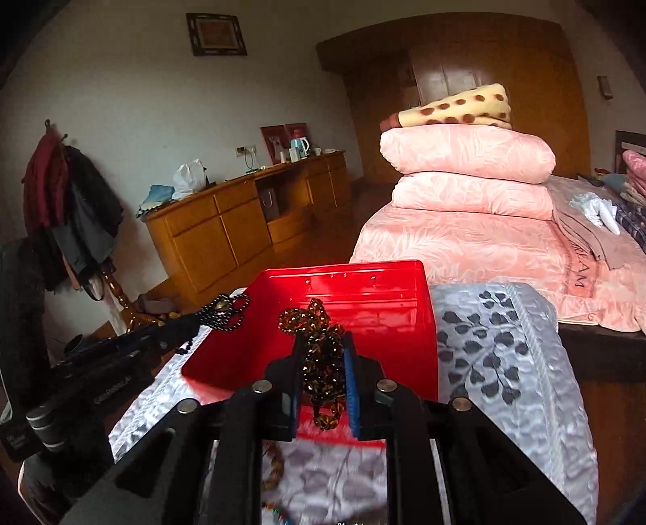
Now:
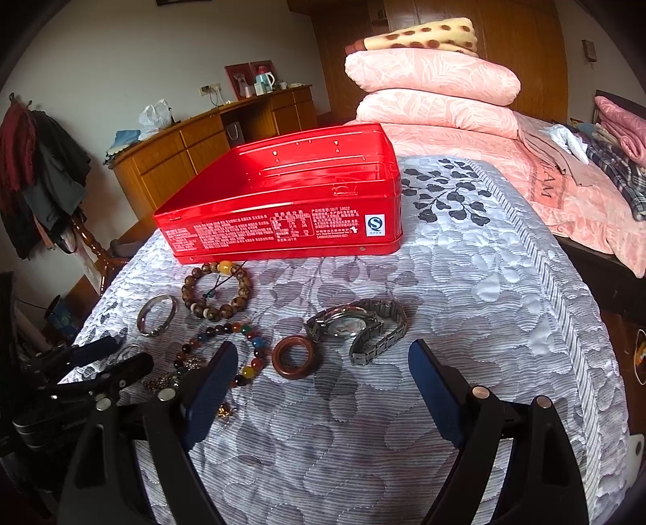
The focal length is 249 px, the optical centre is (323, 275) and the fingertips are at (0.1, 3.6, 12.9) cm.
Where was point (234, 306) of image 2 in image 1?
[266, 483]
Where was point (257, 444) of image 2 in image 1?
out of view
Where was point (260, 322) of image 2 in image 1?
[290, 504]
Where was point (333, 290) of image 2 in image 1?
[357, 485]
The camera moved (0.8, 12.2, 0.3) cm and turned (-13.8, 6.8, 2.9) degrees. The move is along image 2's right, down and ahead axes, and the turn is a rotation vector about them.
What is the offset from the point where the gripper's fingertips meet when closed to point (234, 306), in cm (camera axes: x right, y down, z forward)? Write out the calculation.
In image 1: (266, 483)
Lens distortion: too large to triangulate
Depth ≈ 18.4 cm
Right of the camera ≈ -6.9 cm
Down from the camera ≈ 2.4 cm
From the fingertips = (right, down, depth) - fingertips = (-6.9, 2.4, 18.4) - (0.1, 3.6, 12.9) = (-7.0, -1.2, 5.5) cm
Between the fingers? no
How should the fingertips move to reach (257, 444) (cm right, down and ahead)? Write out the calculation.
In image 1: out of view, so can't triangulate
Depth ≈ 11.3 cm
Right of the camera ≈ -3.7 cm
Down from the camera ≈ 9.5 cm
From the fingertips = (right, down, depth) - fingertips = (-3.7, 9.5, 11.3) - (0.1, 3.6, 12.9) = (-3.8, 5.9, -1.6) cm
Between the fingers? no
